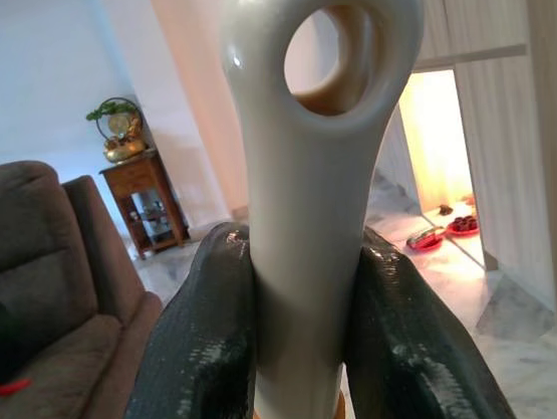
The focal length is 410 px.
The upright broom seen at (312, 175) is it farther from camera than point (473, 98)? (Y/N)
N
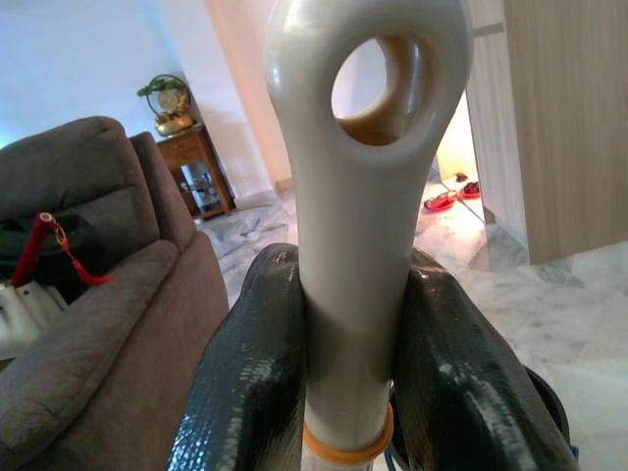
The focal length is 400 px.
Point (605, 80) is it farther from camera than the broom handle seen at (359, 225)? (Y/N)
Y
